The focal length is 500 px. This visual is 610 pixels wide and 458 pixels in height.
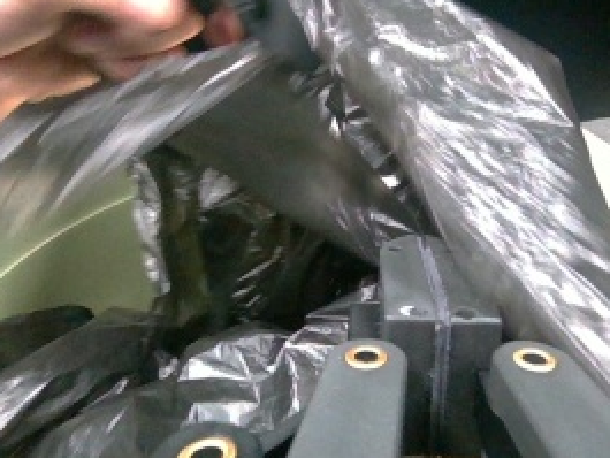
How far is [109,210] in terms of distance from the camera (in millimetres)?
252

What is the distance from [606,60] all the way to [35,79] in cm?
138.6

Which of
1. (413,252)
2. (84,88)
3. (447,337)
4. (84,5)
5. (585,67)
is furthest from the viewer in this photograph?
(585,67)

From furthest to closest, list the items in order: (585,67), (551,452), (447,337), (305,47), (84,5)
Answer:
(585,67), (84,5), (305,47), (447,337), (551,452)

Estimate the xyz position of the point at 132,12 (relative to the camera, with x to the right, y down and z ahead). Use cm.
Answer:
(-5.8, -7.4, 18.2)

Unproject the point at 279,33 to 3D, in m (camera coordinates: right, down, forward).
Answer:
(-0.007, -0.057, 0.150)

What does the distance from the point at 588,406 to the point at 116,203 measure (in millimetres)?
233

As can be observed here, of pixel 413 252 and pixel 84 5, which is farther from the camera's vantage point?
pixel 84 5

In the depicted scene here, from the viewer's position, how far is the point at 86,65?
0.238m

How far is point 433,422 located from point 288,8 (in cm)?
12.0

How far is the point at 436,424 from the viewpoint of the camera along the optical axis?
0.267 feet

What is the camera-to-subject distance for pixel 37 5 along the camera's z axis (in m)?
0.196

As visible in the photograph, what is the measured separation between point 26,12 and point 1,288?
11.0 cm

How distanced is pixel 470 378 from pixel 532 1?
1262 millimetres

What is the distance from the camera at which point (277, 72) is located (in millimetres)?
151

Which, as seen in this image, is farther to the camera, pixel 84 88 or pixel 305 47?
pixel 84 88

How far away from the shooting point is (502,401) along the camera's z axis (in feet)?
0.221

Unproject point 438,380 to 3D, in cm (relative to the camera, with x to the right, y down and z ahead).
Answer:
(2.2, 2.5, 8.0)

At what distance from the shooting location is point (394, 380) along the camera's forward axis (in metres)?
0.068

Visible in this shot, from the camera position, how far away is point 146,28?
0.187 meters

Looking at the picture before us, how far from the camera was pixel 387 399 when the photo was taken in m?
0.065

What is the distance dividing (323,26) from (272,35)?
15 mm

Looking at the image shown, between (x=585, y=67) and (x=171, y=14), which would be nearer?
(x=171, y=14)
